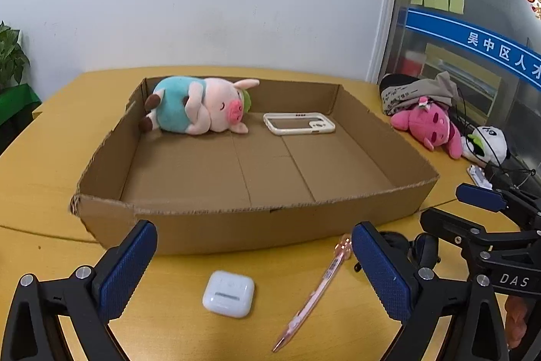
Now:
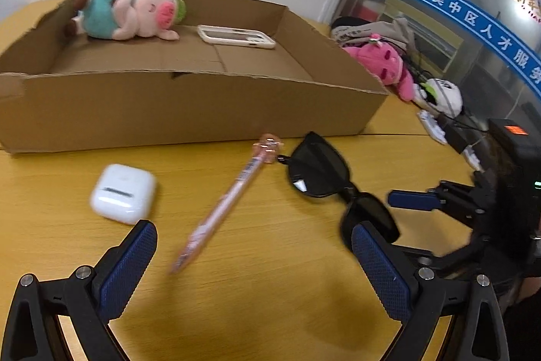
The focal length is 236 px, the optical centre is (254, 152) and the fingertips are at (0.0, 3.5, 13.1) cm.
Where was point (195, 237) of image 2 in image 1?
[291, 326]
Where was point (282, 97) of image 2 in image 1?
[352, 208]
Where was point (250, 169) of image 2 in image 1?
[333, 268]
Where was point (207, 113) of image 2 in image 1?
[293, 228]
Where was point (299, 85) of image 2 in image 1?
[365, 198]
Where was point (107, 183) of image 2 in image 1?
[216, 289]
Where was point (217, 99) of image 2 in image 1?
[303, 218]
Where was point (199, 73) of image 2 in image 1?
[290, 207]
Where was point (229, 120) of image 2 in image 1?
[311, 230]
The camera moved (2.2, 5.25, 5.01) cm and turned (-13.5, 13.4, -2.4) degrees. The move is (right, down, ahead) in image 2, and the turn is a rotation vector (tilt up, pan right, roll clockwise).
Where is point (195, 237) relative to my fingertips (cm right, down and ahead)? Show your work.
Same point in image 1: (291, 326)
Lens distortion: too large to triangulate
Depth ~ 15.4 cm
Right of the camera ~ -4.1 cm
Down from the camera ~ 5.9 cm
Offset = (right, down, depth) - fingertips = (-4.1, 5.9, 15.4) - (0.0, 3.5, 13.1) = (-4.1, 2.4, 2.3) cm
If I closed now, would that point be between the fingertips? no
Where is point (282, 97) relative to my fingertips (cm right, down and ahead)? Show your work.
Same point in image 1: (352, 208)
Lens distortion: too large to triangulate
Depth ~ 19.9 cm
Right of the camera = (x - centre x) * depth / focal length = (282 - 254) * 19.9 / 236 = 2.4 cm
Down from the camera = (y - centre y) * depth / focal length = (97 - 152) * 19.9 / 236 = -4.6 cm
Offset = (right, down, depth) - fingertips = (2.4, -4.6, 19.9) - (0.0, 3.5, 13.1) = (2.4, -8.1, 6.8) cm
If I closed now, would that point be between the fingertips? no
